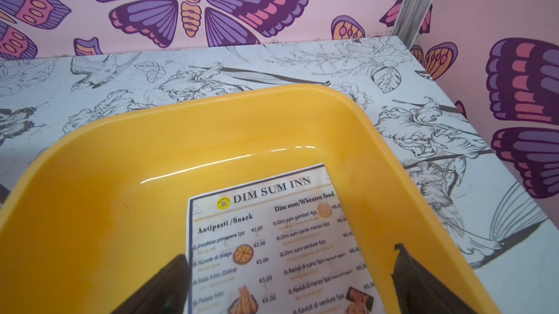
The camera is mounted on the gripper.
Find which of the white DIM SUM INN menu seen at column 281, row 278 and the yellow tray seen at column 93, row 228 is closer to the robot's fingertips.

The white DIM SUM INN menu.

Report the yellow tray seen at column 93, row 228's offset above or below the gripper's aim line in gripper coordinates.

Down 3.6 cm.

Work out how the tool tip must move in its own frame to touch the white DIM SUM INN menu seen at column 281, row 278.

Left 0.7 cm; down 7.0 cm; forward 4.0 cm.

